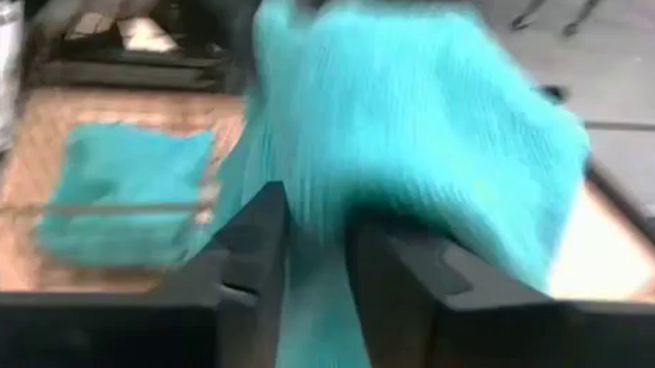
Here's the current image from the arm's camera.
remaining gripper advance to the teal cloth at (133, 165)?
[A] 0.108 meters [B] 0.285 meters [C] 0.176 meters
B

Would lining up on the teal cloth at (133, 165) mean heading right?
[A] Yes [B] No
B

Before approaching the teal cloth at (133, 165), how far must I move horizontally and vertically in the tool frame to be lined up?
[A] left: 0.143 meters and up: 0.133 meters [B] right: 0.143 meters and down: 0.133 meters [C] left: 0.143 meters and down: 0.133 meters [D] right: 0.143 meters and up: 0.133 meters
C

